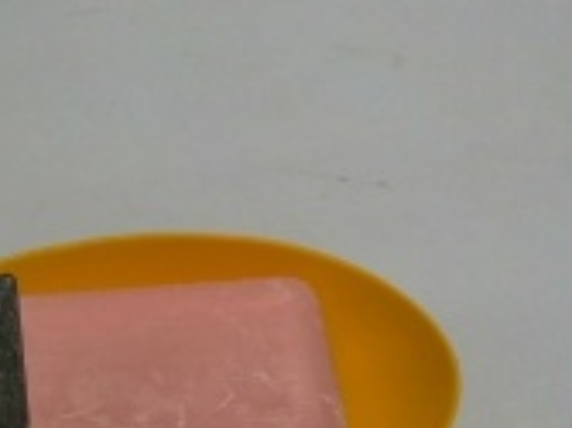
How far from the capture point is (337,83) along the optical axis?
0.300 meters

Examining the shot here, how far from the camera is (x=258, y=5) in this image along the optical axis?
1.080 ft

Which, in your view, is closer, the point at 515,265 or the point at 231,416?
the point at 231,416

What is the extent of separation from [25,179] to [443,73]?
0.169 meters

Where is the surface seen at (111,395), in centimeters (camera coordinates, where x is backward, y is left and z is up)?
(-14.5, 3.5, -3.7)

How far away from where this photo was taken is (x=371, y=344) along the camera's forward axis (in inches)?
6.88

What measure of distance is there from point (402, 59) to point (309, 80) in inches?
1.64

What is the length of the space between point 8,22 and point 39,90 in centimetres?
4.6

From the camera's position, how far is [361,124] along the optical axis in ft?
0.938

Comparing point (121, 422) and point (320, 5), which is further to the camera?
point (320, 5)

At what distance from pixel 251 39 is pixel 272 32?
0.034 ft

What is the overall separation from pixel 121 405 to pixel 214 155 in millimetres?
137

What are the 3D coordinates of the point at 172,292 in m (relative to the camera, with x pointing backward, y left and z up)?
(-0.163, 0.025, -0.018)

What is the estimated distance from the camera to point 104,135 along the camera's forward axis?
0.269 m

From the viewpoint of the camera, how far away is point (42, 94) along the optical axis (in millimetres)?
280

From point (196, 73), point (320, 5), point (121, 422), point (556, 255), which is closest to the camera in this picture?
point (121, 422)

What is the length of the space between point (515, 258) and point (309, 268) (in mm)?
103

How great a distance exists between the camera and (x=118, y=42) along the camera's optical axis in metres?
0.304

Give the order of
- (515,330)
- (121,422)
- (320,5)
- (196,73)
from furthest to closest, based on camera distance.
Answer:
(320,5), (196,73), (515,330), (121,422)

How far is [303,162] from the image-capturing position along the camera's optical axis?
0.886 ft

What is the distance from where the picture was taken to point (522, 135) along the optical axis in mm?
292

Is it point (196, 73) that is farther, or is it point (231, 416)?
point (196, 73)

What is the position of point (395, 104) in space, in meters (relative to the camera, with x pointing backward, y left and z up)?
(-0.295, -0.041, 0.042)
